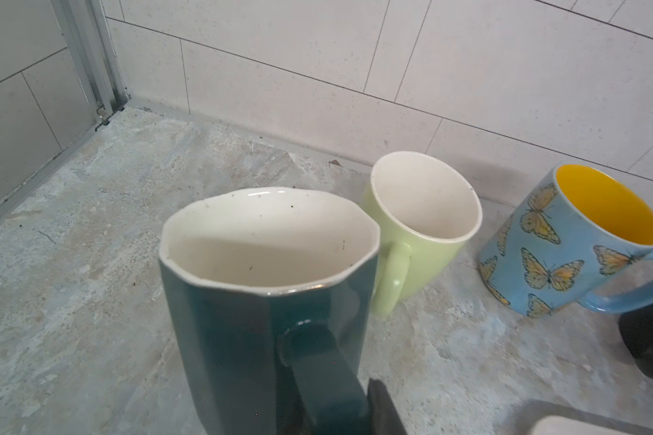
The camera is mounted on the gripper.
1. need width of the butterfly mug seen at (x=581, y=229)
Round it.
14 centimetres
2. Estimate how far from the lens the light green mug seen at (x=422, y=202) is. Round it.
26 centimetres
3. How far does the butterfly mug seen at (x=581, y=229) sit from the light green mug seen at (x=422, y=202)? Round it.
11 centimetres
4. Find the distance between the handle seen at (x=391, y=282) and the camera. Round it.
18 centimetres
